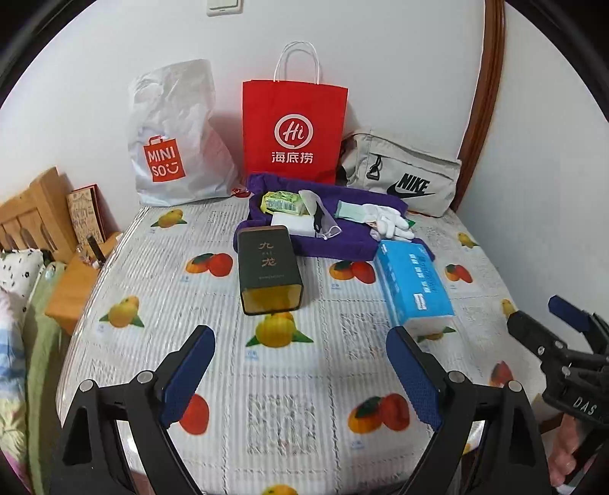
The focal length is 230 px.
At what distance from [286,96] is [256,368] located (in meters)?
0.503

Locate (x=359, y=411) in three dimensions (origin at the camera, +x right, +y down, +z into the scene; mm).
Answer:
(72, 178, 236)

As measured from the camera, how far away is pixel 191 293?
0.333 m

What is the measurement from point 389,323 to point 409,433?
0.170 metres

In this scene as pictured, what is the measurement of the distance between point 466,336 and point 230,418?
0.381 metres

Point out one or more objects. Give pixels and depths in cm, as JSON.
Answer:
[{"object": "face mask", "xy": [350, 209], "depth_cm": 50.5}, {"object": "red paper bag", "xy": [294, 130], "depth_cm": 45.7}, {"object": "grey Nike pouch", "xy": [407, 175], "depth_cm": 51.1}, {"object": "blue tissue pack", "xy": [415, 284], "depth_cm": 31.1}, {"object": "dark tea tin", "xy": [268, 269], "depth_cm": 30.0}, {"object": "white Miniso bag", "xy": [171, 149], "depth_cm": 36.4}]

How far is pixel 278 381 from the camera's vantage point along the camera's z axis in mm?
258

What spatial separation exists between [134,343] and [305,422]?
253mm

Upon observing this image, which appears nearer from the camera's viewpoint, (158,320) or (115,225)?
(158,320)

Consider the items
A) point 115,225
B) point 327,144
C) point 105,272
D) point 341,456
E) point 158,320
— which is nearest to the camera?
point 341,456

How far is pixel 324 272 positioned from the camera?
39.1 cm

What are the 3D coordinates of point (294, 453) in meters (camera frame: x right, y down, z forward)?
(-0.007, 0.208, 0.196)

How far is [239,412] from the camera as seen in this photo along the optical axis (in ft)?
0.736

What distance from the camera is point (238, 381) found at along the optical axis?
0.825 feet

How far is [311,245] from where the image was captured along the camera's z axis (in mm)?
398

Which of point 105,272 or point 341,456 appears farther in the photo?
point 105,272

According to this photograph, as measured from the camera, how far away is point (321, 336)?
30.8cm

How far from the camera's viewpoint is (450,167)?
51.7 cm
